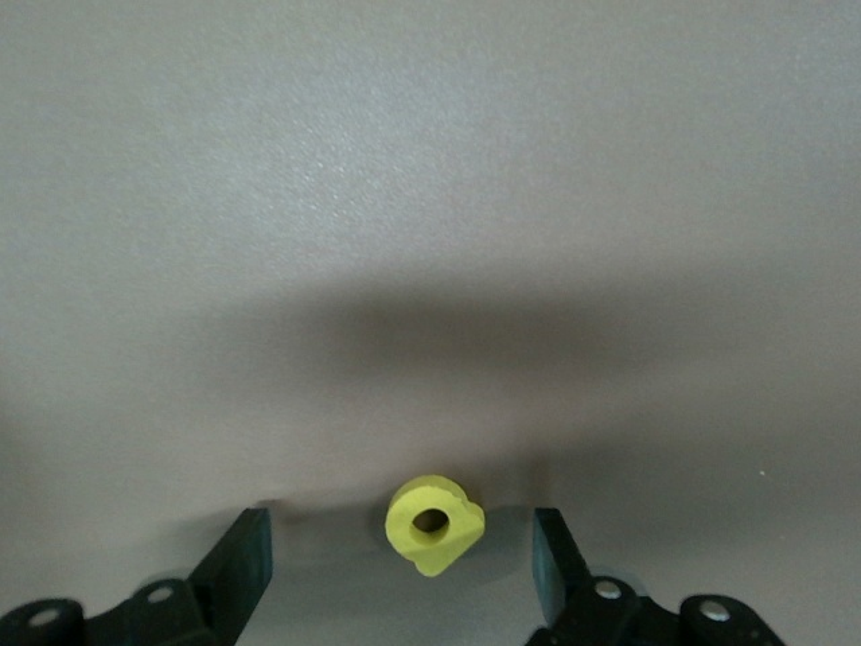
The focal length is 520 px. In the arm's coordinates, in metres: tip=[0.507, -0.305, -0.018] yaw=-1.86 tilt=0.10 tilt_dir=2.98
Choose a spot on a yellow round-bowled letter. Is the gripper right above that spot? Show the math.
Yellow round-bowled letter: at (431, 522)
Where the gripper would land: (401, 526)
Gap right in the picture ≈ 0.009 m
Gap up in the picture ≈ 0.009 m
Picture right, in the arm's axes = (cos(yaw), sin(yaw)) = (cos(-1.86), sin(-1.86)) = (-0.285, -0.958)
Picture up, in the arm's axes = (-sin(yaw), cos(yaw)) = (0.958, -0.285)
Move = gap right * picture right + gap up * picture up = 0.009 * (-0.285, -0.958) + 0.009 * (0.958, -0.285) = (0.006, -0.011) m
New position = tip + move = (0.507, -0.305) + (0.006, -0.011) = (0.513, -0.316) m
Distance to move = sqrt(0.006^2 + (-0.011)^2) = 0.013 m
Lined up (within 0.02 m)? 0.013 < 0.02, so yes
